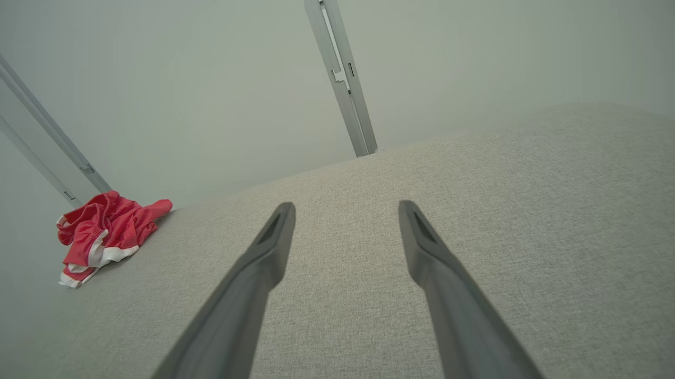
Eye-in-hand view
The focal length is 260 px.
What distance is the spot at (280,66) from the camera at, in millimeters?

That's 661 millimeters.

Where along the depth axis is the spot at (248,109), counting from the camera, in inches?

28.5 inches or so.

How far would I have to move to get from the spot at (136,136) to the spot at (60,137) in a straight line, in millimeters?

I'd say 278 millimeters.

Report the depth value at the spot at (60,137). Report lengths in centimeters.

It's roughly 81.3 centimeters from the lens.

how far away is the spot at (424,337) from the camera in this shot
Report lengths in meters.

Approximately 0.187 meters.

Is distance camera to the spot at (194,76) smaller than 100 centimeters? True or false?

True

